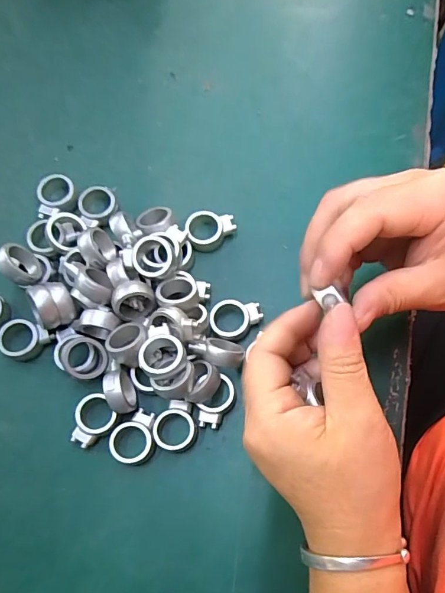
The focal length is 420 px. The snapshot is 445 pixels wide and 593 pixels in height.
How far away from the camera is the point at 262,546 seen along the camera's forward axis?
0.219m

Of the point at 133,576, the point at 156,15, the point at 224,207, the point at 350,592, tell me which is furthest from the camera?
the point at 156,15

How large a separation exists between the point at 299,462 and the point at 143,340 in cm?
12.4

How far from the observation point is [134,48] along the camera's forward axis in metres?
0.396

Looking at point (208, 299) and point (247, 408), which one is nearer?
point (247, 408)

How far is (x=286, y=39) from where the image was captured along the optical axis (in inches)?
15.36

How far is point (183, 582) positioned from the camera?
0.713 ft

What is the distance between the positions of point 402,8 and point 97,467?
0.426 meters

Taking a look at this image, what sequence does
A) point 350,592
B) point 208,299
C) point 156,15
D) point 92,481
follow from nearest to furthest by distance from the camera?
1. point 350,592
2. point 92,481
3. point 208,299
4. point 156,15

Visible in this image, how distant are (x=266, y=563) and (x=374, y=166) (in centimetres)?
28.4

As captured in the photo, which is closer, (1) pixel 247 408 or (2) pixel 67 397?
(1) pixel 247 408

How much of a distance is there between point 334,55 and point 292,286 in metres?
0.204

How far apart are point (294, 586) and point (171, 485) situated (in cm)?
9.3

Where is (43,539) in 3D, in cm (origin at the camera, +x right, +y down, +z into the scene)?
(-10.6, 14.6, 23.7)

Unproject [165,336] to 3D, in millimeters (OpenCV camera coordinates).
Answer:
(-31, 27, 251)

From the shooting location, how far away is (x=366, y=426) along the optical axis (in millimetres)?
168

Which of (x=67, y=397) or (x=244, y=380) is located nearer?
(x=244, y=380)

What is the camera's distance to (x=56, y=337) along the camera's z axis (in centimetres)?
28.8

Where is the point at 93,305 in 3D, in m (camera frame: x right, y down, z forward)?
(-0.077, 0.011, 0.276)

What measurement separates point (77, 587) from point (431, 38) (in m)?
0.474

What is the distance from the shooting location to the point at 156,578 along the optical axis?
219mm

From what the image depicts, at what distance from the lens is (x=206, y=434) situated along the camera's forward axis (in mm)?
254

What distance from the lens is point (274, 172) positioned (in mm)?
337
